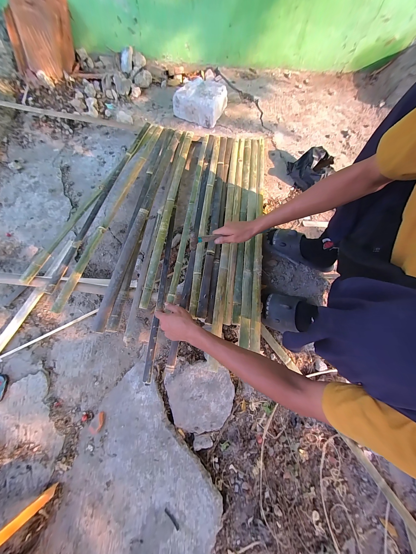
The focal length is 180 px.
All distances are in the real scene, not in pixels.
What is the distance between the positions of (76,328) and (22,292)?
0.864 ft

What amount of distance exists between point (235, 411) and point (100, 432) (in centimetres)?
41.5

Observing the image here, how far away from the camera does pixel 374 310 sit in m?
0.201

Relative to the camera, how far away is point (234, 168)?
2.722 feet

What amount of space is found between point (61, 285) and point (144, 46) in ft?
4.722

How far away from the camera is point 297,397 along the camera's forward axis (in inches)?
12.96

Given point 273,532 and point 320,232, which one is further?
point 320,232

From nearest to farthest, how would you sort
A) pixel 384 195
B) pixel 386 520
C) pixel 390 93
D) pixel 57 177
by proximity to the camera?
pixel 384 195 < pixel 386 520 < pixel 57 177 < pixel 390 93

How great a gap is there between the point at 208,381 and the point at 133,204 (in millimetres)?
775

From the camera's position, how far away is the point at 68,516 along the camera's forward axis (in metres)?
0.482

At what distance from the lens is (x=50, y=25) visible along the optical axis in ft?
2.958

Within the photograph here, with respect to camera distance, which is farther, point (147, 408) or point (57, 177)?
point (57, 177)

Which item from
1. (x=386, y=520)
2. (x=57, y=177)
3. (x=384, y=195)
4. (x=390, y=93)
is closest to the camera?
(x=384, y=195)

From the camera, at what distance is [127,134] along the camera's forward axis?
932 millimetres

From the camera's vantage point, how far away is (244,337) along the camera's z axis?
22.96 inches

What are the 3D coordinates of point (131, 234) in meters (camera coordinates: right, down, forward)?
(-0.278, -0.154, 0.650)

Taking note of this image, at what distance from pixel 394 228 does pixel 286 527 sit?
2.505 ft

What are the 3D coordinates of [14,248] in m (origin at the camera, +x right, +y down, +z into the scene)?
(-0.792, -0.118, 0.737)

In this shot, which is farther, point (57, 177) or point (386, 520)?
point (57, 177)

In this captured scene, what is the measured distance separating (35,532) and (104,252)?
82.3 centimetres

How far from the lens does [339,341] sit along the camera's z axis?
0.734ft

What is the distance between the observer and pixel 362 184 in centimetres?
39.4

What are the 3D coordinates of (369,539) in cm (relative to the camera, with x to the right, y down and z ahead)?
(45.9, 74.4, 51.0)
